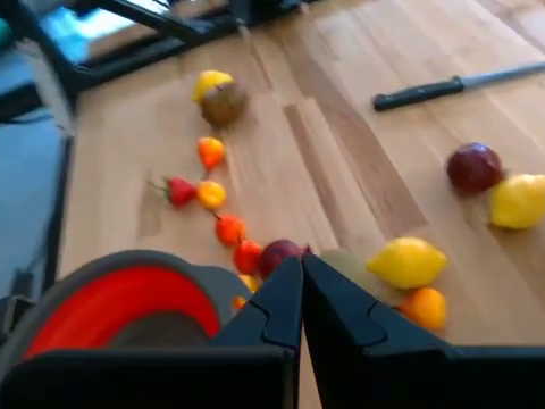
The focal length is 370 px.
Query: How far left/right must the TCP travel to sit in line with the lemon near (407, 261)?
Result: It comes to 101 millimeters to the right.
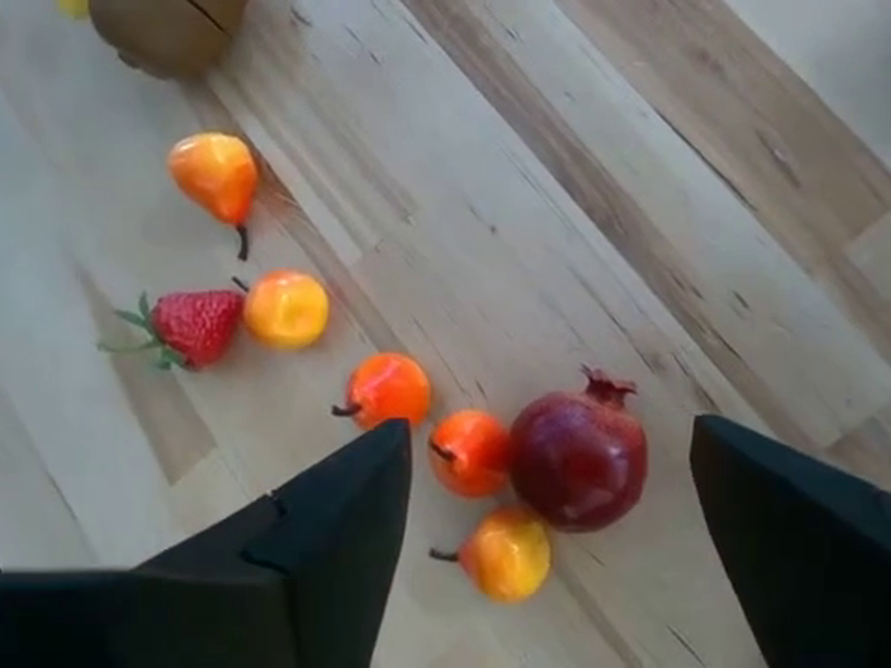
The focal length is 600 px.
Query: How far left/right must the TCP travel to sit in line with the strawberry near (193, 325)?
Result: It comes to 135 millimeters to the left.
